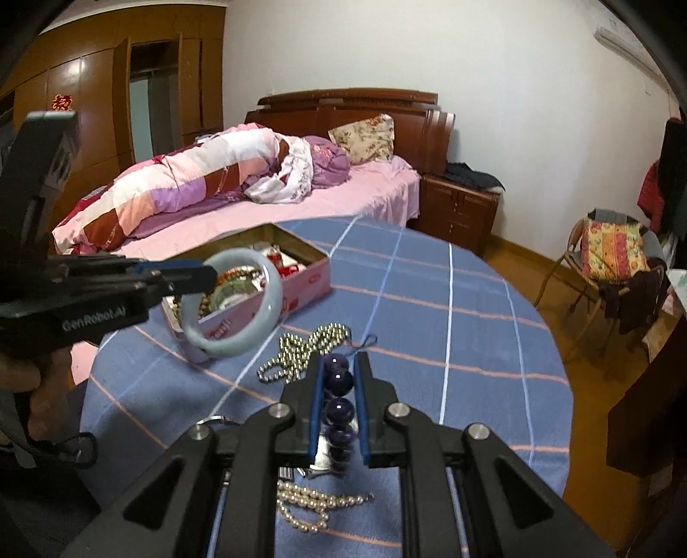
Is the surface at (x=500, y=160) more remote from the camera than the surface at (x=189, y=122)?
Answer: Nope.
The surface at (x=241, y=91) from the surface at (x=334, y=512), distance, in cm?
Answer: 336.2 cm.
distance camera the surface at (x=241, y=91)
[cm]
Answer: 219.5 cm.
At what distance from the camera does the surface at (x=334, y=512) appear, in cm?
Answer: 13.3 cm.
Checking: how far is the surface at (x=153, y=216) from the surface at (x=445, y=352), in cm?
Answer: 103.3 cm.
